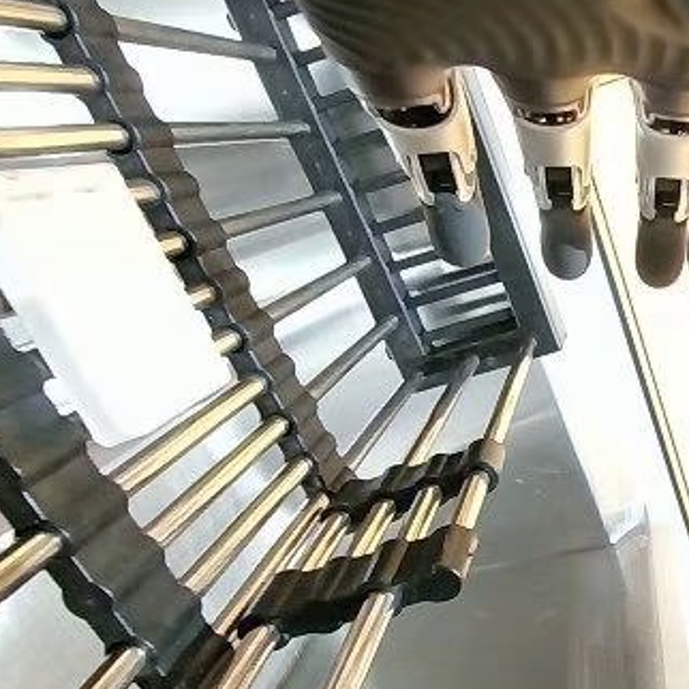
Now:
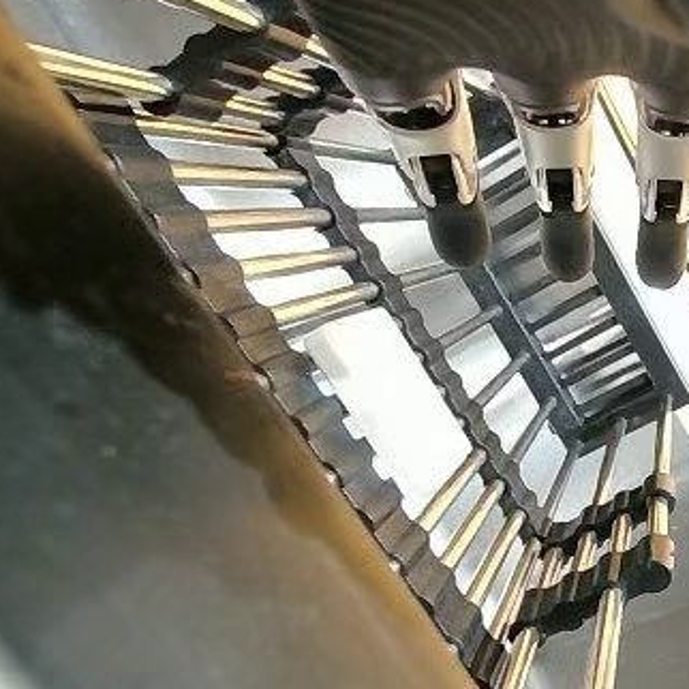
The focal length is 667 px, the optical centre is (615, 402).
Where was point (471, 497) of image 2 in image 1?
[228, 439]
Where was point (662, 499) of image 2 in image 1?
[482, 475]
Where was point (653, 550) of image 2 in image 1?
[446, 550]
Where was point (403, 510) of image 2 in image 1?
[89, 460]
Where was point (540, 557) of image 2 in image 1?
[320, 521]
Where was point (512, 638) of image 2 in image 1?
[242, 636]
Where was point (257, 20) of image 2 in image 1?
out of view
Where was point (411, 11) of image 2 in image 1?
on the gripper
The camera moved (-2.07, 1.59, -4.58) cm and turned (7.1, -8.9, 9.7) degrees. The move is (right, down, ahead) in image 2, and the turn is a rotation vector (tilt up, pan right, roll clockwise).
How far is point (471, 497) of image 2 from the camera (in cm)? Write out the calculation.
Match in image 1: (228, 439)
Lens distortion: small
With the camera's turn undone = (228, 439) rotated by (-7.1, 8.9, -9.7) degrees = (367, 570)
Parallax in x = 367 − 471 = -104 px
Pixels from centre = 367 − 615 = -248 px
Depth = (focal length × move right − pixels from centre × move ahead) / parallax = (667 × (-2.07) − (-248) × (-4.58)) / (-104) = (-1380.69 − 1135.84) / (-104) = -2516.53 / (-104) = 24.2 cm
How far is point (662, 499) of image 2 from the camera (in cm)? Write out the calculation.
Match in image 1: (482, 475)
Lens distortion: small
With the camera's turn undone = (482, 475) rotated by (-7.1, 8.9, -9.7) degrees = (606, 571)
Parallax in y = 571 − 499 = 72 px
Pixels from centre = 571 − 402 = 169 px
Depth = (focal length × move down − pixels from centre × move ahead) / parallax = (667 × 1.59 − 169 × (-4.58)) / 72 = (1060.53 − (-774.02)) / 72 = 1834.55 / 72 = 25.5 cm
